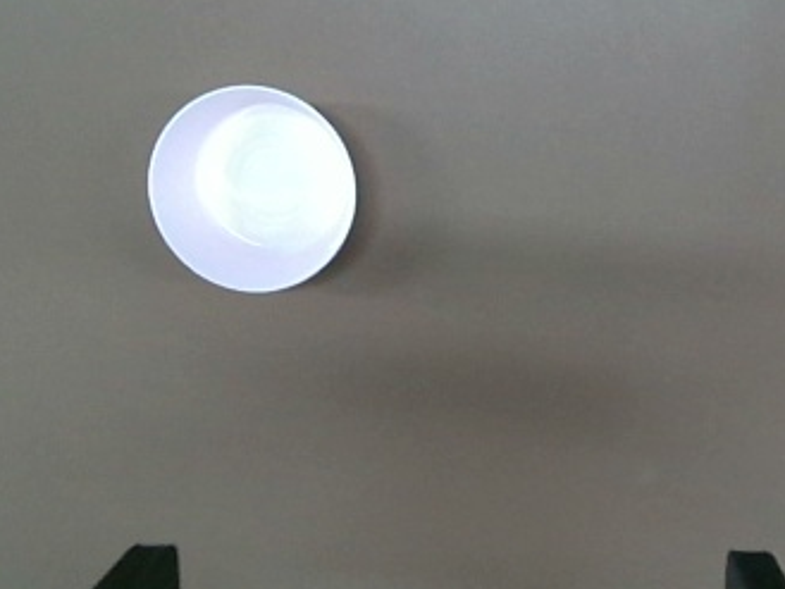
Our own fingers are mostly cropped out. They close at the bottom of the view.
tool tip to the white bowl located at (251, 172) along axis = 41.0 centimeters
hand lateral shift for the white bowl located at (251, 172) = 15.3 centimeters to the left
hand-cam up/down offset from the gripper axis to the white bowl located at (251, 172) = 5.4 centimeters up
